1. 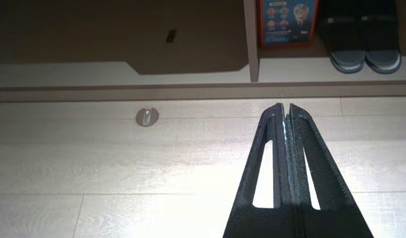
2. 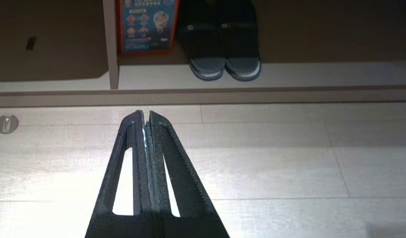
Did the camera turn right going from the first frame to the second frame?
yes
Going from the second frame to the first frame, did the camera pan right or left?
left
